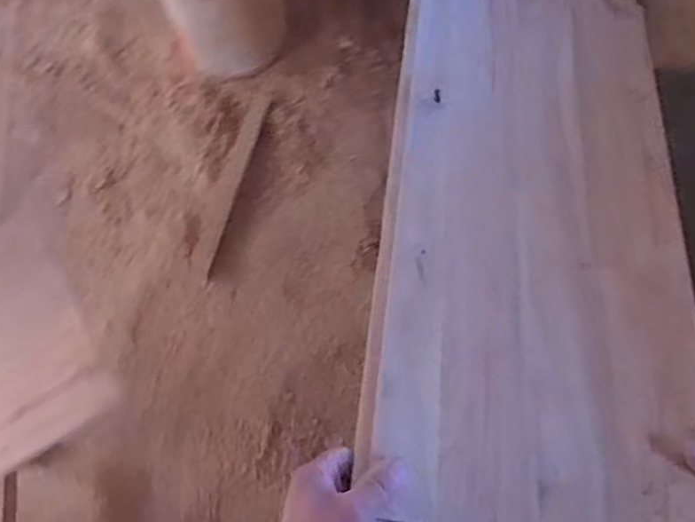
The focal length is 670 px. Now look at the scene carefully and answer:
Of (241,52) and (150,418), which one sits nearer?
(150,418)

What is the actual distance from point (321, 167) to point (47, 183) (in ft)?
2.250

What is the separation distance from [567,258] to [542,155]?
0.130 metres

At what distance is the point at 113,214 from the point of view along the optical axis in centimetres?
163.1

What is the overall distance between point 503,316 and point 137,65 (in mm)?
1493

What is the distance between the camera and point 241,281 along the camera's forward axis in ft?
5.114

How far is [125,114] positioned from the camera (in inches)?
68.68

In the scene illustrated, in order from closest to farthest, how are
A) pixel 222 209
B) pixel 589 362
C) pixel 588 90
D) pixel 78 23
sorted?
pixel 589 362 → pixel 588 90 → pixel 222 209 → pixel 78 23

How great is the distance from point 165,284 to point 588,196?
109.1 cm

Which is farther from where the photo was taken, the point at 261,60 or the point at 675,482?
the point at 261,60

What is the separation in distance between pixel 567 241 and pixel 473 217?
3.56 inches

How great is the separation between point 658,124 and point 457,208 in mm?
261

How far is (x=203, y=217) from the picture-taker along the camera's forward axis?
1.590 metres

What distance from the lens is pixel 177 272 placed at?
61.07 inches

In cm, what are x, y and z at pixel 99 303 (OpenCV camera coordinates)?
(-57.6, 10.2, 152.4)

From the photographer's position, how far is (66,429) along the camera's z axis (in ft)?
2.738

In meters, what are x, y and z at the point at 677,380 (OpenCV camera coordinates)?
(0.275, 0.102, 0.567)

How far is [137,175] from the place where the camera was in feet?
5.482

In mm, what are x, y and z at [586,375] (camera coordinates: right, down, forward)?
(200, 99, 568)

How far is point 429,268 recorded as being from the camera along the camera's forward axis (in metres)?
0.617

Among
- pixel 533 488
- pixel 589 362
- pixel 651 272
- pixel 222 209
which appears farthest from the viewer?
pixel 222 209

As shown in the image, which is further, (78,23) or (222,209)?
(78,23)

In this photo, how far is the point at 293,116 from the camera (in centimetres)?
174.1
